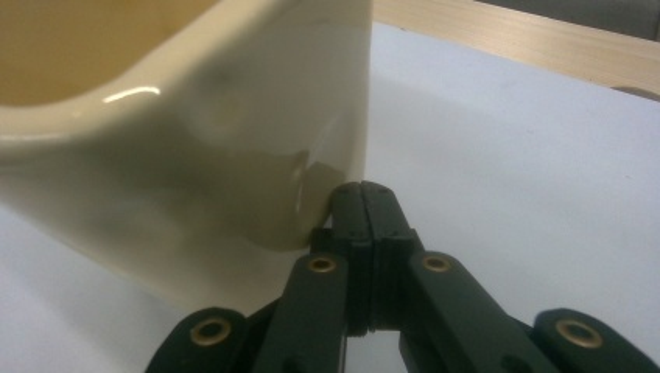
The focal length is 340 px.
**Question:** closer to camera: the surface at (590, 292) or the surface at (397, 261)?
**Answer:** surface at (397, 261)

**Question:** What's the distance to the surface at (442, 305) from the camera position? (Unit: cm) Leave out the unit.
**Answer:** 5.8

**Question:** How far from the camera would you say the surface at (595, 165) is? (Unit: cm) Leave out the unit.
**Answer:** 16.5

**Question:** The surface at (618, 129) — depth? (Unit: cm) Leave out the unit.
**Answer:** 17.7

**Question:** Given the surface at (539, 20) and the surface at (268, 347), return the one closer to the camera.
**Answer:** surface at (268, 347)

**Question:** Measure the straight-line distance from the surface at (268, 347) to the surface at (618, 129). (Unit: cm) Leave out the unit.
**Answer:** 21.2

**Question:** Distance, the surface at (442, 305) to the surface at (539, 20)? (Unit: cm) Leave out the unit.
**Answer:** 30.2

